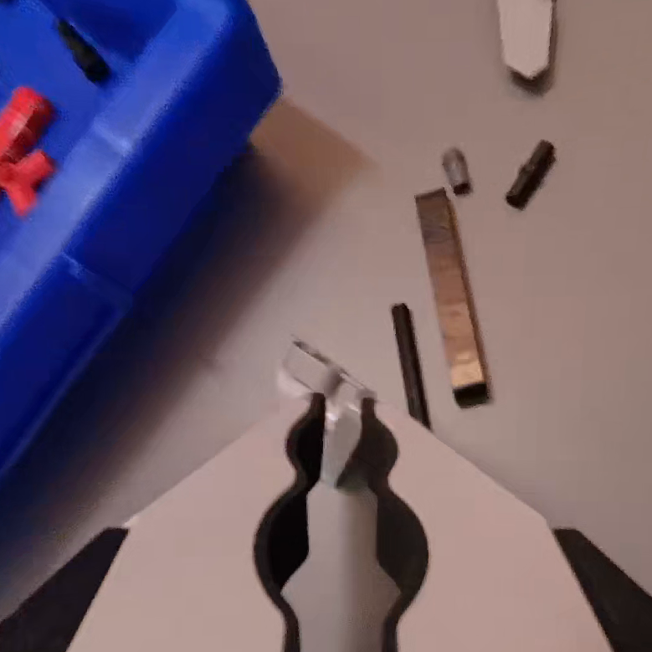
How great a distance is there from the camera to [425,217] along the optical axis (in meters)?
0.180

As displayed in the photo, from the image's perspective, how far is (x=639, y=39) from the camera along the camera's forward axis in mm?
183

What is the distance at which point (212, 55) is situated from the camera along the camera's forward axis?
15.5cm

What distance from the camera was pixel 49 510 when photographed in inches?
7.45

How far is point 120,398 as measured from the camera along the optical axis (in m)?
0.194

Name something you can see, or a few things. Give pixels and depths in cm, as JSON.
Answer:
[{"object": "black axle", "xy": [410, 362], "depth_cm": 16.9}, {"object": "blue bin", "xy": [204, 89], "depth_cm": 15.7}, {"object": "grey panel", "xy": [526, 6], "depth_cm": 18.8}, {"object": "black pin", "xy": [530, 174], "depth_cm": 17.5}, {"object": "dark beam", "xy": [452, 293], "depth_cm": 17.1}]

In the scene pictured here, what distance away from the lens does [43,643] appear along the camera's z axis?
0.073 meters

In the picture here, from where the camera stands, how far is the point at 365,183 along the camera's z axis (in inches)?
7.61
